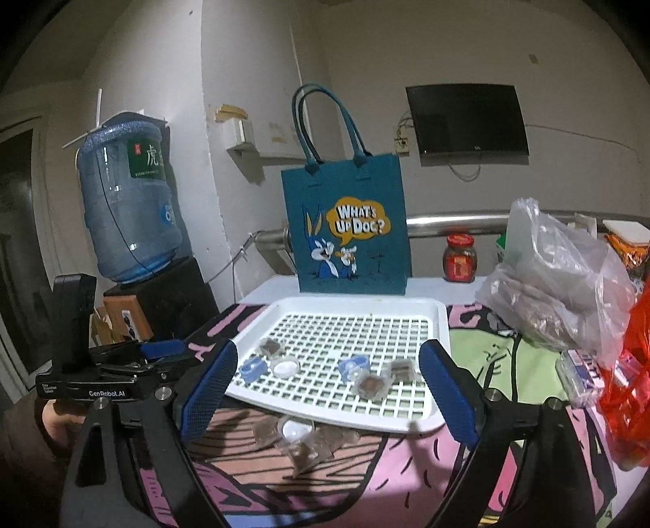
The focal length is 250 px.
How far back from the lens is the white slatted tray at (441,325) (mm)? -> Its depth is about 322 millimetres.
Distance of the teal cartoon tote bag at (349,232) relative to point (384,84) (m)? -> About 1.398 metres apart.
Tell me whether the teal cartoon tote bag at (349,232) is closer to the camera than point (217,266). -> yes
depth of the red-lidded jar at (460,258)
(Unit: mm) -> Its depth is about 485 millimetres.
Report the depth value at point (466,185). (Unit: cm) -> 134.5 centimetres or so.
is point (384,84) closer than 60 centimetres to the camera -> no
